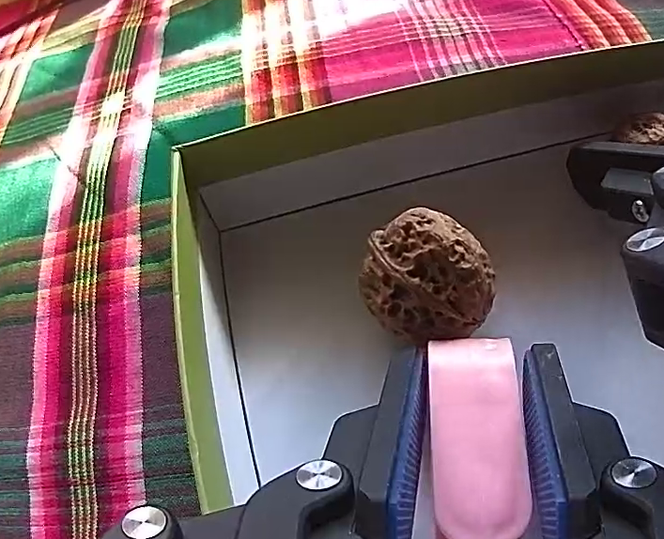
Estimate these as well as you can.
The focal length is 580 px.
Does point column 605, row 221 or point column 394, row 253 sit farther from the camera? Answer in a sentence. Point column 605, row 221 is the more distant one.
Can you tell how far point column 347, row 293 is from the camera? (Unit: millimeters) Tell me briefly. Somewhere near 149 mm.
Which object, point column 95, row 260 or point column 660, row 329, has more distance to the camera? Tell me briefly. Point column 95, row 260, I'd say.
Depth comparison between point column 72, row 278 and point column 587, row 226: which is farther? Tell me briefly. Point column 72, row 278, by depth.
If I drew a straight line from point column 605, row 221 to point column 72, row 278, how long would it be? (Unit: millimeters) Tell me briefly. roughly 160 mm
